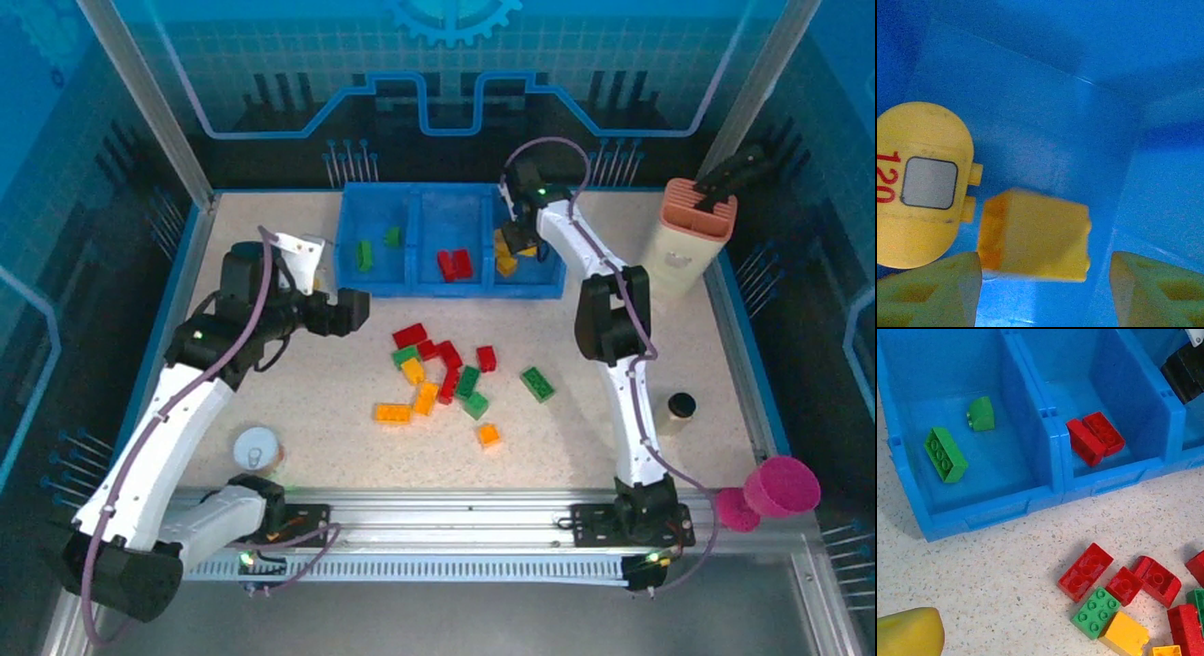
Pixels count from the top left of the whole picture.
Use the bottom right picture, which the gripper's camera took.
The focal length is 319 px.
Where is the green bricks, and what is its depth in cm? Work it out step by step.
Location: (946, 455)
Opposite edges: (930, 428), (958, 480)
Size in the image = √((958 - 930)² + (480 - 428)²) = 59 px
Real size ≈ 7.2 cm
Depth = focal length · real size / size in the image = 319 · 7.2 / 59 = 38.9 cm
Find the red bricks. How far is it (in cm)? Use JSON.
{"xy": [1095, 438], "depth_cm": 43.1}
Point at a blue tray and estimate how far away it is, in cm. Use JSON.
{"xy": [989, 514], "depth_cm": 33.8}
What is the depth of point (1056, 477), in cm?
34.6
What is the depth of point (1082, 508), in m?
0.418
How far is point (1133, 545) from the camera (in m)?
0.408
